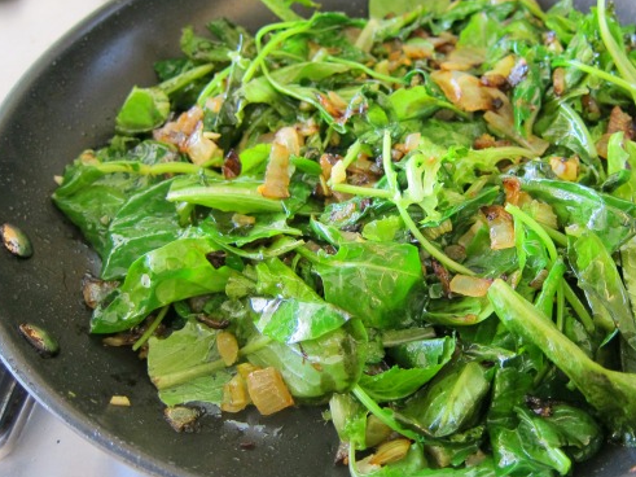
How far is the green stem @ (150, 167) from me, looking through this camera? approx. 36.7 cm
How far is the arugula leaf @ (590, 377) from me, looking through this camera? approx. 29.0 cm
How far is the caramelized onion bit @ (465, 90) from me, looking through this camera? approx. 37.9 cm
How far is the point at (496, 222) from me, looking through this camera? approx. 33.5 cm
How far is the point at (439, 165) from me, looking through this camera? approx. 33.6 cm
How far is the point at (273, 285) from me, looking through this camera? approx. 32.2 cm
